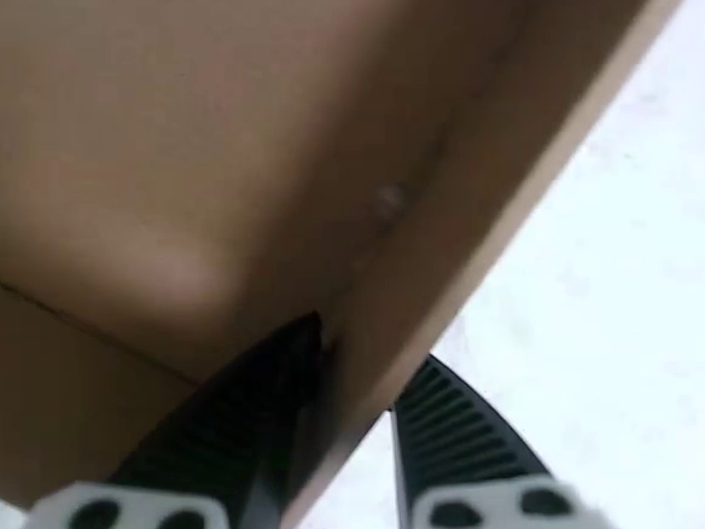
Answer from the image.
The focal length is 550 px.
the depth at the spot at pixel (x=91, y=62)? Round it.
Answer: I'd estimate 12 cm.
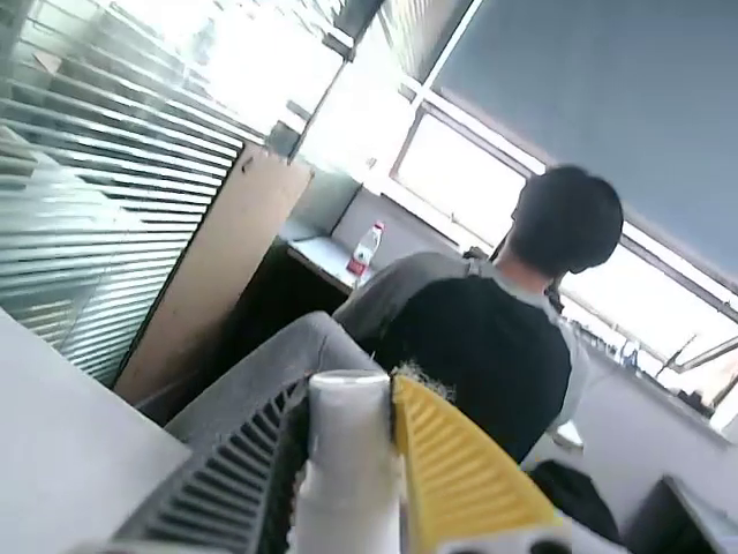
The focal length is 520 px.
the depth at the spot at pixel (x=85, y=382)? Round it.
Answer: I'd estimate 48 cm.
